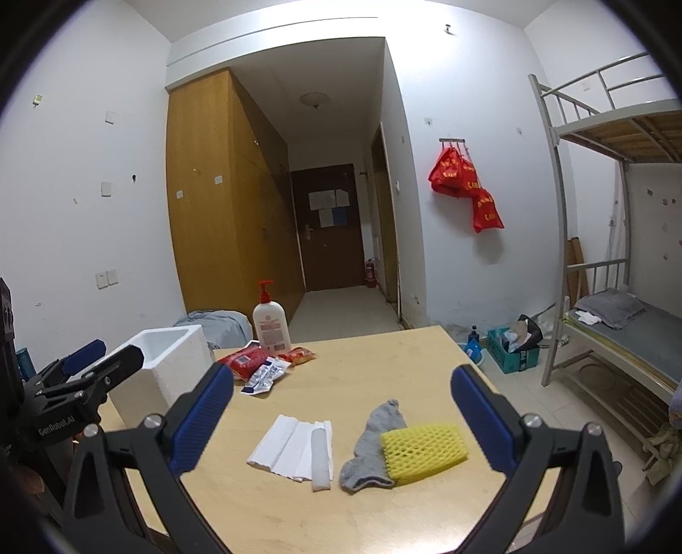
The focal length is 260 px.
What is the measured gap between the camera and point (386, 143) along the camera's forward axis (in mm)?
2188

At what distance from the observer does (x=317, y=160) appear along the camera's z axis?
156.79 inches

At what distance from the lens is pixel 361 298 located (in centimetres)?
373.2

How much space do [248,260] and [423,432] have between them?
6.231ft

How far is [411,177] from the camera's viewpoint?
5.505ft

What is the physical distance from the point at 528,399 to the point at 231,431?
1.588 metres

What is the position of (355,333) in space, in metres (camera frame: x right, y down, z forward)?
(0.139, 0.431, 2.590)

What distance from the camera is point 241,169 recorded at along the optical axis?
188.8cm

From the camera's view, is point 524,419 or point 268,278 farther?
point 268,278

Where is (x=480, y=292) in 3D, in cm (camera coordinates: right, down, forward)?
(102.4, 2.0, 174.7)

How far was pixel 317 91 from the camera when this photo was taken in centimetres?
221.3

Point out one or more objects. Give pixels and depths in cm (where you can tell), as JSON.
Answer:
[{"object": "wooden table", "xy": [384, 362], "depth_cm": 57.4}, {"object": "grey sock", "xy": [375, 443], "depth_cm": 33.1}, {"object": "wardrobe", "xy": [222, 205], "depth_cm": 169.9}, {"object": "white foam box", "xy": [166, 362], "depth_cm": 33.0}, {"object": "bunk bed", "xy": [657, 347]}, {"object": "folded white foam sheet", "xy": [294, 448], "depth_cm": 33.8}]

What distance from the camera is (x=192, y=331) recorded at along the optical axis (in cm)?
43.2

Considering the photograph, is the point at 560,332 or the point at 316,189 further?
the point at 316,189

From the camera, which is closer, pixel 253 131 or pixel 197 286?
pixel 197 286

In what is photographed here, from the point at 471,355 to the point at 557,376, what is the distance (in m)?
0.686

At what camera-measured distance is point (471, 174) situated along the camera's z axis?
1.445 meters

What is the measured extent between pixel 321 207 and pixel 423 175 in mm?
2820
